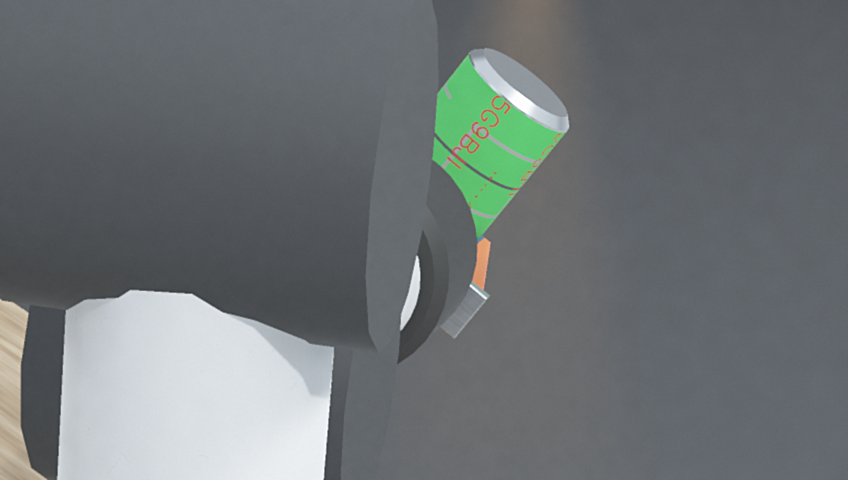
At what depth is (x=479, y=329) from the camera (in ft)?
8.425

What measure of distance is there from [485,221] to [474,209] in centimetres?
1.2

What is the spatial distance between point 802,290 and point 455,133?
5.935 feet

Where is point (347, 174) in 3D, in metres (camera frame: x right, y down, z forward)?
(-0.018, -0.015, 0.497)

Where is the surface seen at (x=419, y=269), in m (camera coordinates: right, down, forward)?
(-0.002, 0.011, 0.790)

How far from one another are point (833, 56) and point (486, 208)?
2.311 metres

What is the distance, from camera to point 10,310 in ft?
3.608

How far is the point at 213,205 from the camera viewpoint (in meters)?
0.504

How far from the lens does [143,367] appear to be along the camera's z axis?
528 mm

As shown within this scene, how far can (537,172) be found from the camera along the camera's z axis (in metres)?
2.860

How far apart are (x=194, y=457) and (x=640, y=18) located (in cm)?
274.5

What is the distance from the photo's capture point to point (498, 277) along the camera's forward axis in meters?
2.658

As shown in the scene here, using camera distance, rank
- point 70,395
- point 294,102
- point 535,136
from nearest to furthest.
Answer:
point 294,102 → point 70,395 → point 535,136

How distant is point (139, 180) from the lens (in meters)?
0.505

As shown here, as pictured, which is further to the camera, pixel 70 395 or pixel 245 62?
pixel 70 395

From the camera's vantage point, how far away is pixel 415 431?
94.77 inches

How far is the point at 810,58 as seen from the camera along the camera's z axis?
3136 millimetres

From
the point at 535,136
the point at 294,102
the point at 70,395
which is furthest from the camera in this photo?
the point at 535,136

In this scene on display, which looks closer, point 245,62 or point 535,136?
point 245,62

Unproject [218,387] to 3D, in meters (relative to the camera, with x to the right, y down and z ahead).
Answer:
(-0.050, 0.036, 0.529)

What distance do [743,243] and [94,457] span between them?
7.371 ft

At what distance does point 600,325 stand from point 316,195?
2.099m
